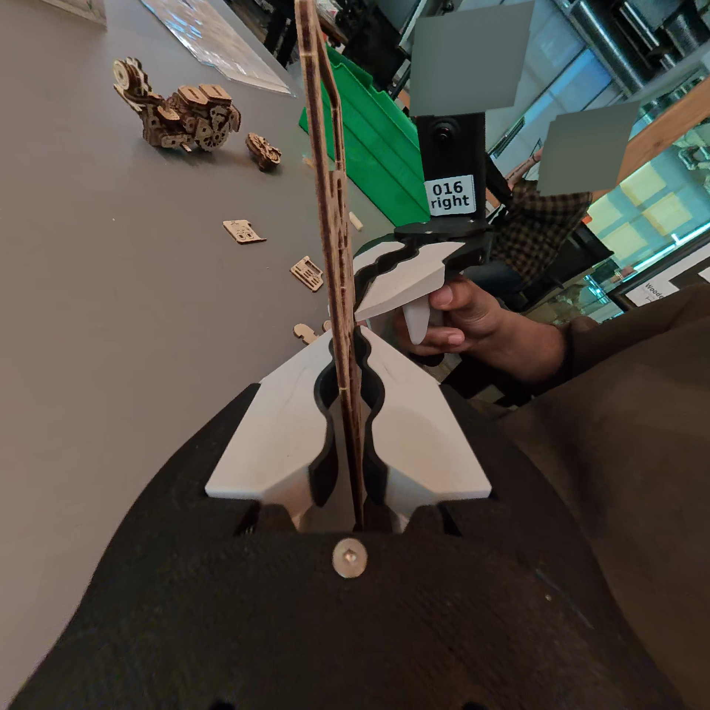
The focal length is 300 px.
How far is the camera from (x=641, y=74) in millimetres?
3947

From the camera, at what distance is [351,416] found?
0.105 m

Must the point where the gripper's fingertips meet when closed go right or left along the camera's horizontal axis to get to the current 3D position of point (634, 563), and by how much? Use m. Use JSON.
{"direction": "right", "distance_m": 0.139}

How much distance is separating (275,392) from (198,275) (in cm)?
14.6

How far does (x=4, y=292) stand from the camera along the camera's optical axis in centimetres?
12.8

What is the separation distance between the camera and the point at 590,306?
13.200 feet

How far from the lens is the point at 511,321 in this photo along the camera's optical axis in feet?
0.953

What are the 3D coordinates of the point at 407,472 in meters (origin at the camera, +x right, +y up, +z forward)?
(0.012, -0.027, 0.068)

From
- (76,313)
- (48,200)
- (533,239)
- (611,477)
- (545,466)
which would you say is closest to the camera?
(76,313)

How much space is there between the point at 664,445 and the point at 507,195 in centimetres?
167.1

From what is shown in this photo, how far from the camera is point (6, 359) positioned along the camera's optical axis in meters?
0.117

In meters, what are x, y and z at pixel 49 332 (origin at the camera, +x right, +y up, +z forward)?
(-0.133, 0.010, 0.130)

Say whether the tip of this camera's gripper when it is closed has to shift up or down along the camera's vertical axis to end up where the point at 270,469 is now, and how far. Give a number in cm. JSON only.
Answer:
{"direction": "down", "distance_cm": 4.1}

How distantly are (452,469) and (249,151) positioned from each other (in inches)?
15.30

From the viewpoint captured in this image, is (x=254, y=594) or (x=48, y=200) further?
(x=48, y=200)

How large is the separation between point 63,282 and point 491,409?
0.343m

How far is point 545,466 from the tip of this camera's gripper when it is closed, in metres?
0.186

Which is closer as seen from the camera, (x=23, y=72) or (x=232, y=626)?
(x=232, y=626)

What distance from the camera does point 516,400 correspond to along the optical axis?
402mm

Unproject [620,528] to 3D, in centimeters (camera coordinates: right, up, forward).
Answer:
(14.4, -9.4, 16.2)

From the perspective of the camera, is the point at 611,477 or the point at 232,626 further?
the point at 611,477

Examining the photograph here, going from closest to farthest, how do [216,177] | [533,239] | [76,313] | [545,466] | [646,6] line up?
[76,313] < [545,466] < [216,177] < [533,239] < [646,6]

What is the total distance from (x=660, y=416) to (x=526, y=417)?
3.78 inches

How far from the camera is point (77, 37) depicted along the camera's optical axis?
0.822 feet

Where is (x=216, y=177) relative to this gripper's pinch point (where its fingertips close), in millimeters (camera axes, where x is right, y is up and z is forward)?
(-124, 145, 114)

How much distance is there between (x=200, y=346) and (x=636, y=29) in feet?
20.247

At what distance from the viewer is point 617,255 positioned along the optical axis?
186.70 inches
